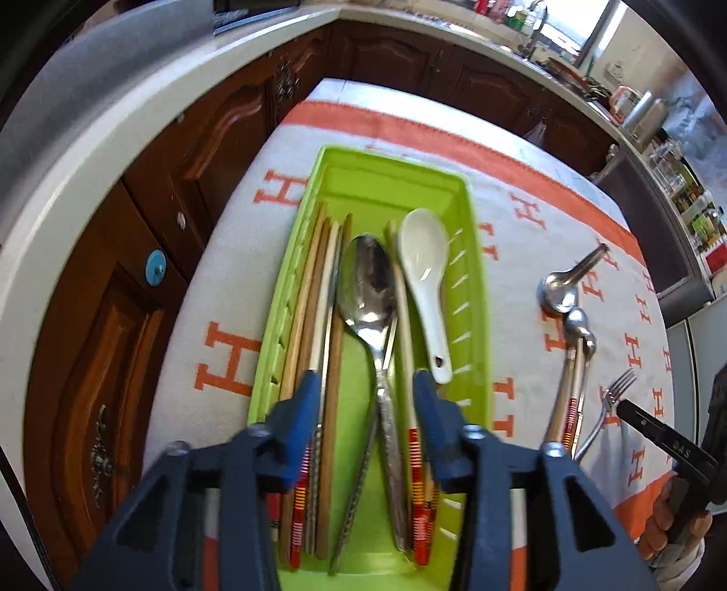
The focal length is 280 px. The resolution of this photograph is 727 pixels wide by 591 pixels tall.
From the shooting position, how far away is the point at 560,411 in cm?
18.0

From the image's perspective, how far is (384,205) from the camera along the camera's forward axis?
0.225 m

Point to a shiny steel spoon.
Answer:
(369, 291)

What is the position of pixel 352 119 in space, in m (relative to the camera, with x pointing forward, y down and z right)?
(0.282, -0.228, -0.012)

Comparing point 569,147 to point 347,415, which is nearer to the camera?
point 347,415

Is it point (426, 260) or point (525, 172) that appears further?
point (525, 172)

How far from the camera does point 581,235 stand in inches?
11.31

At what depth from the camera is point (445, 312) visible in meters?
0.191

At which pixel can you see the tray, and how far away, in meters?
(473, 255), 0.172 meters

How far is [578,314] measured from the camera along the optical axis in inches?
8.48

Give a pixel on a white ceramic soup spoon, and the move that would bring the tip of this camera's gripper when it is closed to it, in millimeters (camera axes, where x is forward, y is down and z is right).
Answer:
(425,268), offset (60, -62, 44)

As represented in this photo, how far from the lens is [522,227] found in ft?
0.846

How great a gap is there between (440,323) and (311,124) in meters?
0.261

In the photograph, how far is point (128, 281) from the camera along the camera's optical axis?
0.201 m

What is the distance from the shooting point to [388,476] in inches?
5.62

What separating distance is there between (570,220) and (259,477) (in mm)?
426

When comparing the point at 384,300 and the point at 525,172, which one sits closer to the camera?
the point at 384,300

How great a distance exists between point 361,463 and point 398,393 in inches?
1.90

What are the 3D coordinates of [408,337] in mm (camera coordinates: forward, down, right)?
(172, 18, 29)

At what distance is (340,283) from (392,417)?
0.087 meters
